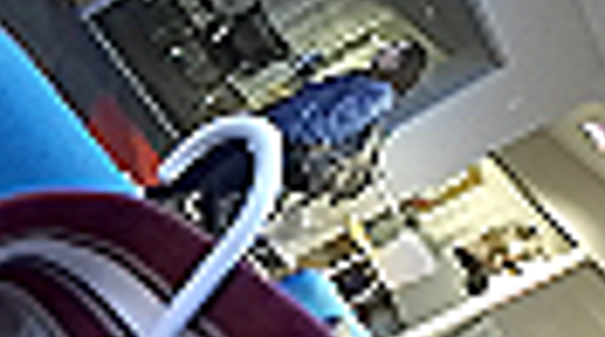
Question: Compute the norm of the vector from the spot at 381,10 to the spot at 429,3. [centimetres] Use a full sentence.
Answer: From the spot at 381,10 to the spot at 429,3 it is 26.3 centimetres.

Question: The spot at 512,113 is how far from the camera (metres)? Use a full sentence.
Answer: The spot at 512,113 has a depth from the camera of 3.682 metres.

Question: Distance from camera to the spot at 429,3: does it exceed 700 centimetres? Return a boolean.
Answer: false

